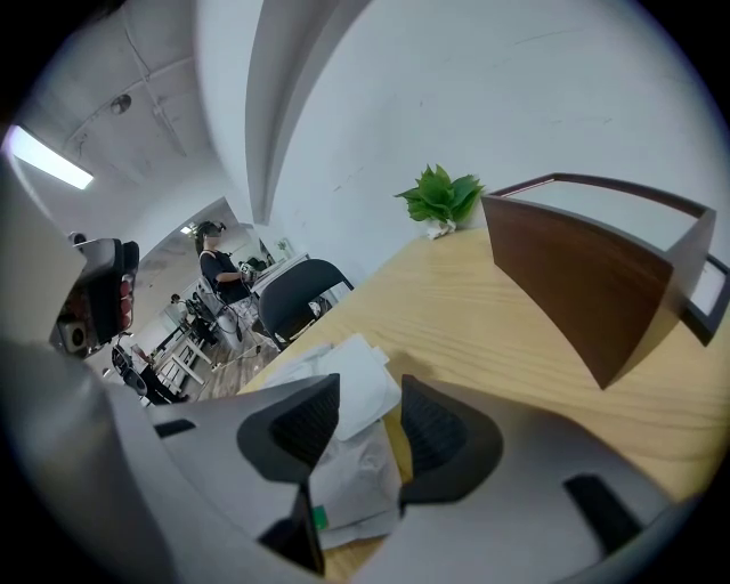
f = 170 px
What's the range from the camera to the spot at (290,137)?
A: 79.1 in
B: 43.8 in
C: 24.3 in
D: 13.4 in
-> C
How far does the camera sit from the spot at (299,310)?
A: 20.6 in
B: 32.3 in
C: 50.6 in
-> B
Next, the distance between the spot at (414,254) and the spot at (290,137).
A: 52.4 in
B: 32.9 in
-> B
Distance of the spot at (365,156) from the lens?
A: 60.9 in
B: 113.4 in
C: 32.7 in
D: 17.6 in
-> D
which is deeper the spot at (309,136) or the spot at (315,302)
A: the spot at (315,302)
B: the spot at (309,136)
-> A
